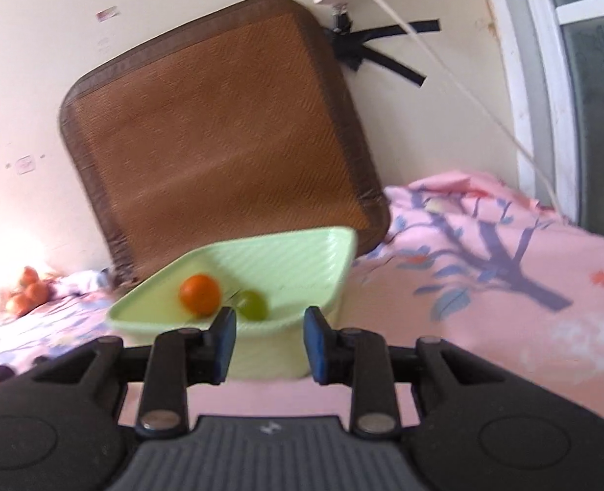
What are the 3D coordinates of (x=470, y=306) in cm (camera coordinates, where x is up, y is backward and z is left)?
(-4.5, -24.7, -12.4)

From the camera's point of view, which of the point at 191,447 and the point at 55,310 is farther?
the point at 55,310

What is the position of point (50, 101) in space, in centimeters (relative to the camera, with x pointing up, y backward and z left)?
(20.7, -40.6, 35.9)

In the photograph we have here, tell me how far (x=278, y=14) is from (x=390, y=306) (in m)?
0.362

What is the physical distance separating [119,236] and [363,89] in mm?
390

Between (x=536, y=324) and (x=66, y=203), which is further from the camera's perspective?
(x=66, y=203)

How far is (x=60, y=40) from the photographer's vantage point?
1.240ft

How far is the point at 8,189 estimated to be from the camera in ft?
1.442

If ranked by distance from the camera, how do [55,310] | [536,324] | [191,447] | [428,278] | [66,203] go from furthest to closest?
[66,203] > [55,310] > [428,278] > [536,324] > [191,447]

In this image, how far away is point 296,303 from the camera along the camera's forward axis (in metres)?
0.316

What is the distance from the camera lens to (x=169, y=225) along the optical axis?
0.462 m

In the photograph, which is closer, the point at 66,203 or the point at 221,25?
the point at 221,25

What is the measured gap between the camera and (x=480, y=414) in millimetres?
57

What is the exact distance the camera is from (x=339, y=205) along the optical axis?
464 millimetres

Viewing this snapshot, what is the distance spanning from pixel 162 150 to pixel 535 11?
54.5 centimetres

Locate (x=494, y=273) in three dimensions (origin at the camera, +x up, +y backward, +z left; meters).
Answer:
(-0.025, -0.283, -0.166)

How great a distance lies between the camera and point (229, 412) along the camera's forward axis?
200 mm

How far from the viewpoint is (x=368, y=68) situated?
0.435 meters

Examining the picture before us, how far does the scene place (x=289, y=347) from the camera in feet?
0.657

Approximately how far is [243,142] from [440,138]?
0.272 m

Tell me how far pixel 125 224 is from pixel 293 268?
0.268m

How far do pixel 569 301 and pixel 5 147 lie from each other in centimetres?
71.6

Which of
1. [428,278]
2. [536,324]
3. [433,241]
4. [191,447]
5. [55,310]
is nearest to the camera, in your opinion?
[191,447]
